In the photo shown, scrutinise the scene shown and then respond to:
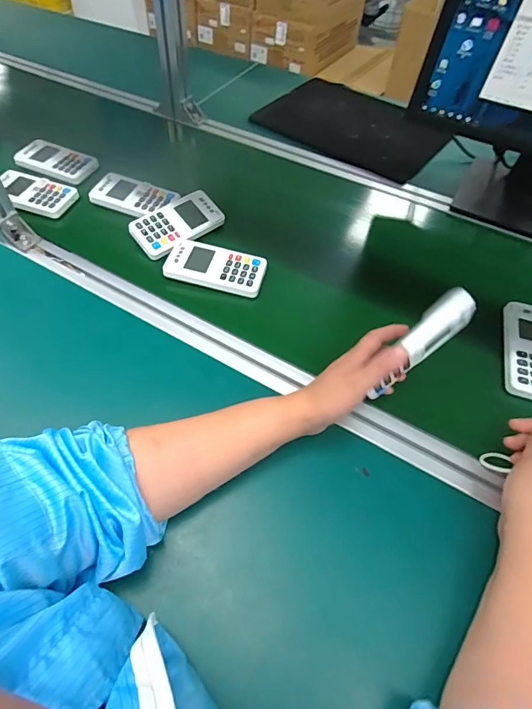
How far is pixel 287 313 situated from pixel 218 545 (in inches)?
12.58

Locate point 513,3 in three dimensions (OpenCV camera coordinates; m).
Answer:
(0.322, -0.464, 0.561)

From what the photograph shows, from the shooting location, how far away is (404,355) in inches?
16.65

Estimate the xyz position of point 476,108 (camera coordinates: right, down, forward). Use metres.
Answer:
(0.322, -0.381, 0.661)

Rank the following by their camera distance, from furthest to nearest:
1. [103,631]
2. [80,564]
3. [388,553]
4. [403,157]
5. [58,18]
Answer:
[58,18], [403,157], [388,553], [80,564], [103,631]

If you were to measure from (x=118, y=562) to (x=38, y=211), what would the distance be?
564mm

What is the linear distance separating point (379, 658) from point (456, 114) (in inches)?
28.74

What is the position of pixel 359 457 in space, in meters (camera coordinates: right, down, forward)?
(0.097, 0.108, 0.465)

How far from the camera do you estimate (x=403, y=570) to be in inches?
15.94

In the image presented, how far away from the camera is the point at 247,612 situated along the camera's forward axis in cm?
37.9

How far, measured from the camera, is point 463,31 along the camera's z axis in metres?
0.606

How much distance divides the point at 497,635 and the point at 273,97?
1027 millimetres

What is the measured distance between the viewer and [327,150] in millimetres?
842

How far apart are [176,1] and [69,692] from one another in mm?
939

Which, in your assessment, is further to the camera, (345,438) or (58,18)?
(58,18)

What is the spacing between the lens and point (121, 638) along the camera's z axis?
28.7 cm

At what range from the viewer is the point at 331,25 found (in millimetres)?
1979

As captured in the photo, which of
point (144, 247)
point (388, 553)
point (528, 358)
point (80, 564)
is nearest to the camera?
point (80, 564)

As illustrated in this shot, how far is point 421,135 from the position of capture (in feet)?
2.798

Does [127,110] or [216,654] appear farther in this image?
[127,110]

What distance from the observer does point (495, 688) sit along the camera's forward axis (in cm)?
33.7

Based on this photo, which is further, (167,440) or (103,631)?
(167,440)

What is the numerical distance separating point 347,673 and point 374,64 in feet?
8.036
